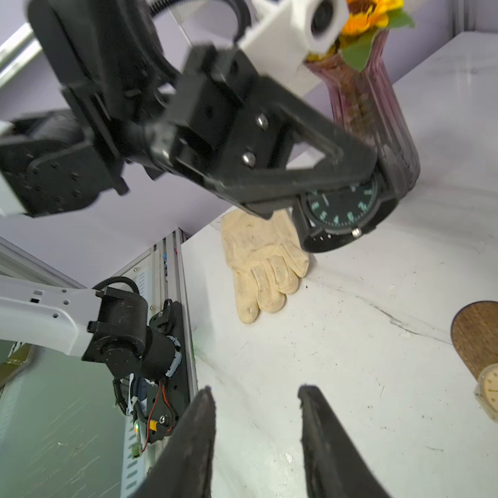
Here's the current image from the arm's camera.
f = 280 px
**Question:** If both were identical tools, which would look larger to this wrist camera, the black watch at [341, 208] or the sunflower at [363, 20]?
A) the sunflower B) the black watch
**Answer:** B)

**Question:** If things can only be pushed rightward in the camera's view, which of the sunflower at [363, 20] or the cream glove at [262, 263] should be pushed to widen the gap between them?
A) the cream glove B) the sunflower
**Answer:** B)

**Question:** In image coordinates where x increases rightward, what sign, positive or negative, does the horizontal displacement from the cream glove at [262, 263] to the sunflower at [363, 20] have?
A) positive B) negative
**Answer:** A)

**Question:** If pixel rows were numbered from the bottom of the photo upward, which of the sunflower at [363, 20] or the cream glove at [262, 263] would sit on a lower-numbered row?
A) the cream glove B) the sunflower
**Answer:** A)

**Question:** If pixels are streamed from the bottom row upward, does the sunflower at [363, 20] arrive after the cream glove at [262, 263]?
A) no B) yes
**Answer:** B)

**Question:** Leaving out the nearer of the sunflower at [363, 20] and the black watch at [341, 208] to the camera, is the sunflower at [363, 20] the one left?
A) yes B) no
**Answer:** A)

